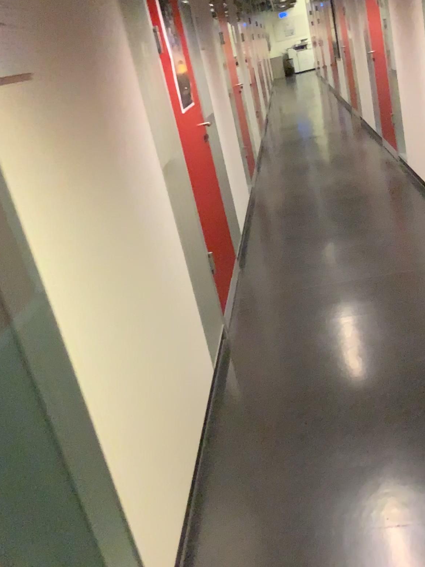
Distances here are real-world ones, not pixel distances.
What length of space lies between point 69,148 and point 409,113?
12.7 feet

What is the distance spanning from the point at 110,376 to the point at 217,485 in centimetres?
85

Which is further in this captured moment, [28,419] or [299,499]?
[299,499]

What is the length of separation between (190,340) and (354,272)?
1589 mm

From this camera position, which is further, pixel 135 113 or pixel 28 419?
pixel 135 113

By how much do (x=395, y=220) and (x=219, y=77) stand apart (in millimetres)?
1814

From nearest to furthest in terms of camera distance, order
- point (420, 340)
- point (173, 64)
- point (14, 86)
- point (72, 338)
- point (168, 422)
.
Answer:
point (14, 86) < point (72, 338) < point (168, 422) < point (420, 340) < point (173, 64)

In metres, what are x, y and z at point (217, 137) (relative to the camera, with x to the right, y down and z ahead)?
(0.03, -1.02, 4.04)

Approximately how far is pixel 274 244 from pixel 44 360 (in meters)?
3.27

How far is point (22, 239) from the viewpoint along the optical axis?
1201 millimetres

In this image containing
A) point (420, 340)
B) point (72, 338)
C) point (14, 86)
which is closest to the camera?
point (14, 86)

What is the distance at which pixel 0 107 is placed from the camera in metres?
1.16

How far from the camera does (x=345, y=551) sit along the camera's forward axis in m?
1.76

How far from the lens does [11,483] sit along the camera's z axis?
3.79ft

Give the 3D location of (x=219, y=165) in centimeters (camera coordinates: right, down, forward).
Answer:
(5, -81, 396)

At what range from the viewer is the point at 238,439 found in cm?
236

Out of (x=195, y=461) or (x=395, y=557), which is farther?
(x=195, y=461)

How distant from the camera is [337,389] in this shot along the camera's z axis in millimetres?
2527

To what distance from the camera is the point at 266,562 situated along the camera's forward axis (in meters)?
1.79

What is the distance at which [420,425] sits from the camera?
2184mm

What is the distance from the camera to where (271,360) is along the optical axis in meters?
2.88

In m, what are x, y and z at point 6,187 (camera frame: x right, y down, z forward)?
(-0.42, -0.19, 1.16)

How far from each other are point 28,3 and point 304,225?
139 inches
